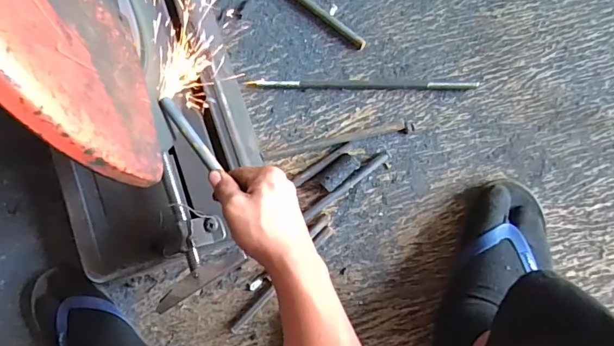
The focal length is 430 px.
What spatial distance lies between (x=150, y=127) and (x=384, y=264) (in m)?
0.369

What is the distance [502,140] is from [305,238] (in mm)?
332

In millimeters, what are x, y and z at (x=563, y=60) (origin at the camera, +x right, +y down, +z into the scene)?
(337, -147, 559)

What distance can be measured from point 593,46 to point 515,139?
0.519ft

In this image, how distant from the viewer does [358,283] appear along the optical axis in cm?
57.3

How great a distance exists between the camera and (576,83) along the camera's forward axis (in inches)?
21.79

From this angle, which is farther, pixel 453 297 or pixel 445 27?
pixel 445 27

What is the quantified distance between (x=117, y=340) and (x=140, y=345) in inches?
1.19

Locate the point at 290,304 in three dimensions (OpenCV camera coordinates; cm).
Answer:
(-1.3, 10.0, 32.5)

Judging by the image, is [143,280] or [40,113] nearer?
[40,113]

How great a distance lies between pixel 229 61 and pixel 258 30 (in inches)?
2.48

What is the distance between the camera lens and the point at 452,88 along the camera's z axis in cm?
57.2

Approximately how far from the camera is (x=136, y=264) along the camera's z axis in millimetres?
555

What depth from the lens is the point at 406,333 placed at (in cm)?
56.4

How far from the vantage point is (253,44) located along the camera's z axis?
620 millimetres

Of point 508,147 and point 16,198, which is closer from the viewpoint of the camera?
point 508,147

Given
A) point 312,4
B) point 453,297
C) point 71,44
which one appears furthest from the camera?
point 312,4

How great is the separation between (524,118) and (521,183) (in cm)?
8.5

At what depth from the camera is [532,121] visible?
21.91 inches

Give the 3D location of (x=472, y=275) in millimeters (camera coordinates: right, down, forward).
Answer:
(191, 118, 492)

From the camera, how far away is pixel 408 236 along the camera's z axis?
22.35 inches

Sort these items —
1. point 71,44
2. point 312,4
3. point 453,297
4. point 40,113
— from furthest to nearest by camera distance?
point 312,4 → point 453,297 → point 71,44 → point 40,113

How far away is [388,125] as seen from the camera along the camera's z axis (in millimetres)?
578
